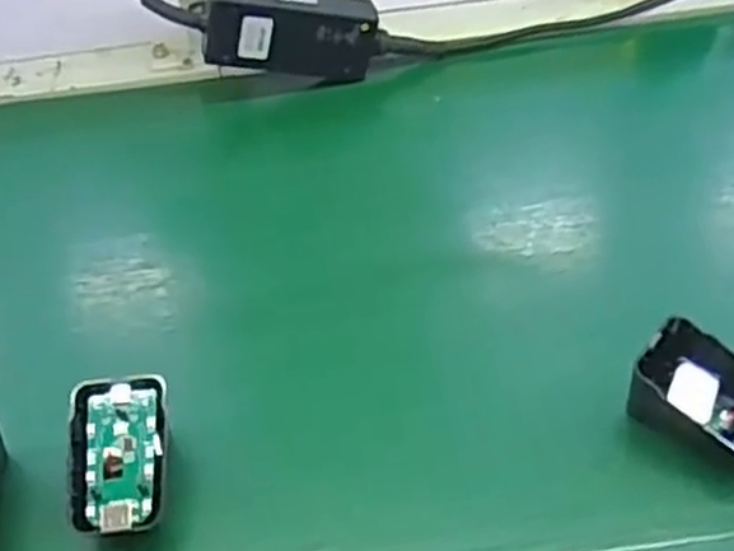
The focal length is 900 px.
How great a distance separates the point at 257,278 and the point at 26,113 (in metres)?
0.222

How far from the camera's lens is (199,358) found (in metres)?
0.576

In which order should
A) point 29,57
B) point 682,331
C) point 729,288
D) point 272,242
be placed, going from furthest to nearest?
point 29,57
point 272,242
point 729,288
point 682,331

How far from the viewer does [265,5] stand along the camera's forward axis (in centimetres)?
59.1

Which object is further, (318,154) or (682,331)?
(318,154)

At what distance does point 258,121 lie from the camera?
0.665m

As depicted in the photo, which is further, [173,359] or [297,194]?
[297,194]

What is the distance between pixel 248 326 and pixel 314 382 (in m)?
0.058

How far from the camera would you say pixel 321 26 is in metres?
0.602

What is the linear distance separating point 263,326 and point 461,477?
0.535 feet

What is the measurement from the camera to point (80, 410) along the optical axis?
1.342 feet

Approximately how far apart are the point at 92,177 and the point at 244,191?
10.6 centimetres

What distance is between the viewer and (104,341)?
0.548 meters

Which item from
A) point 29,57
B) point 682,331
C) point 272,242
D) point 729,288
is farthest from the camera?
point 29,57

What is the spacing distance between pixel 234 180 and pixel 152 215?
6.4 centimetres

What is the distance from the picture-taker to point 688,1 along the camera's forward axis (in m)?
0.666

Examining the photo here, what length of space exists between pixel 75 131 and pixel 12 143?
0.046 meters

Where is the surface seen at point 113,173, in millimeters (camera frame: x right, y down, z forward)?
(-177, -71, 625)

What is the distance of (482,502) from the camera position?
0.576 metres

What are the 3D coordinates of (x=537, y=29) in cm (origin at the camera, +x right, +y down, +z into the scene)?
(12.6, -18.1, 66.7)

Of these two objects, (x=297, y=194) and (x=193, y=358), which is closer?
(x=193, y=358)

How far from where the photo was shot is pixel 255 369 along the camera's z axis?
58.7 centimetres

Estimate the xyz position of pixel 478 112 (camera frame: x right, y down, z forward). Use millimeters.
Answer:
(83, -121, 670)
